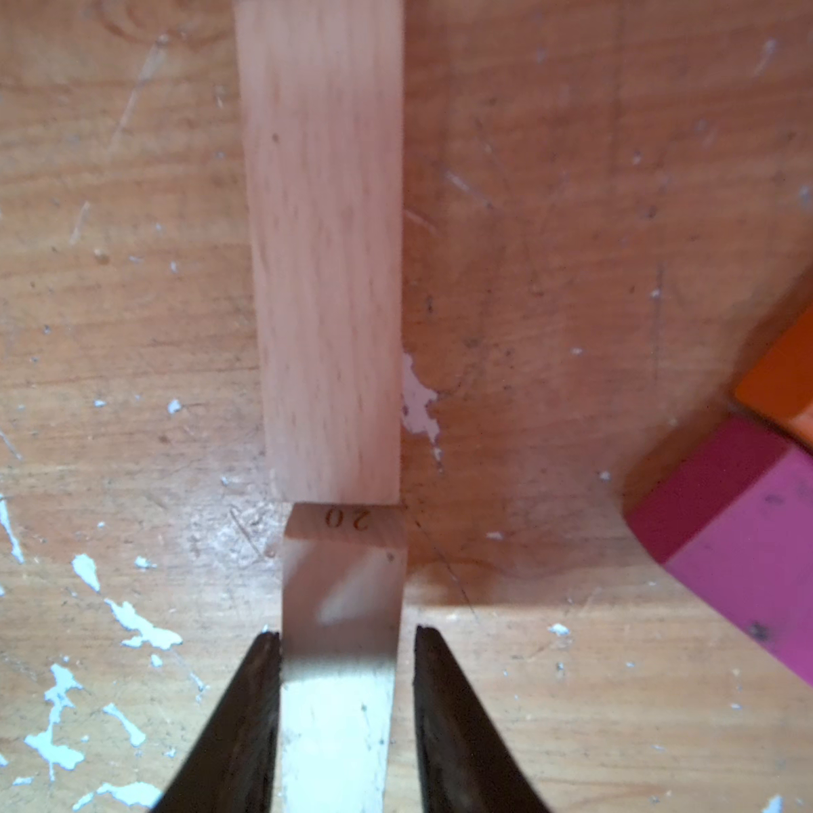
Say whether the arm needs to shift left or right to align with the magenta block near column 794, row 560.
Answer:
right
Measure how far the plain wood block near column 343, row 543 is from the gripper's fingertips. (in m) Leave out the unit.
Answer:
0.03
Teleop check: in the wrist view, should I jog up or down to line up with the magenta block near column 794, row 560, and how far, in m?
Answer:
0.03 up
